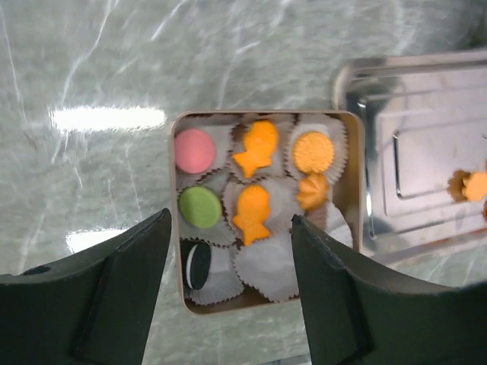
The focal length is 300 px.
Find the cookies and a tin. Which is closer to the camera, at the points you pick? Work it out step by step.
Cookies: pixel (255, 148), depth ≈ 30.0 cm
Tin: pixel (171, 152), depth ≈ 25.1 cm
Depths: 25.1 < 30.0
Answer: tin
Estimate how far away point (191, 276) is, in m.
0.275
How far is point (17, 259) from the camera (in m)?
0.276
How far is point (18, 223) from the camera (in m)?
0.273
